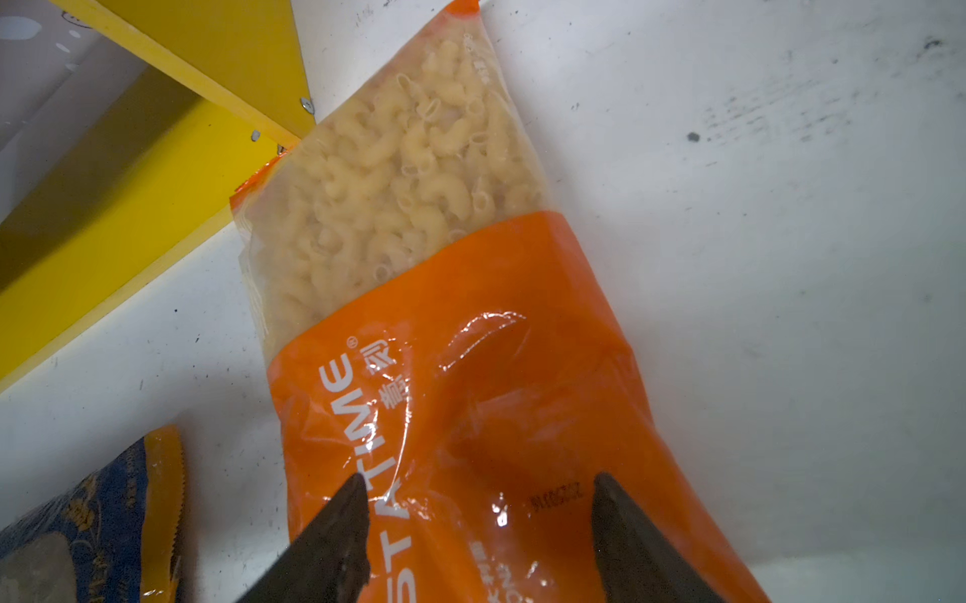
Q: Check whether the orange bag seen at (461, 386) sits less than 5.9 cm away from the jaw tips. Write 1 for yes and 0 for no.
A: 1
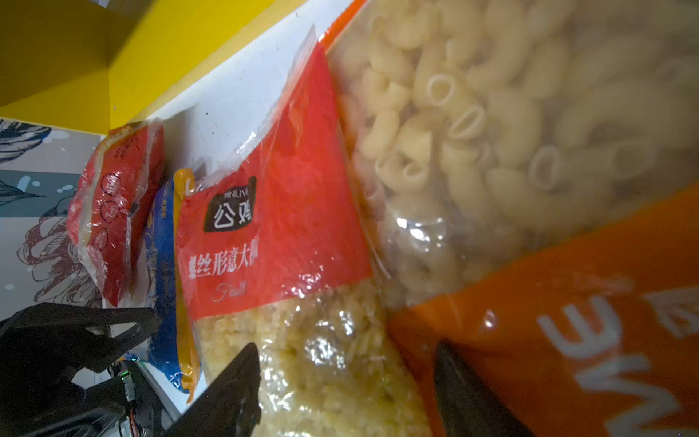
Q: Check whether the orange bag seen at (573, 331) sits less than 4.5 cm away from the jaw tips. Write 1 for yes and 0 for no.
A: 0
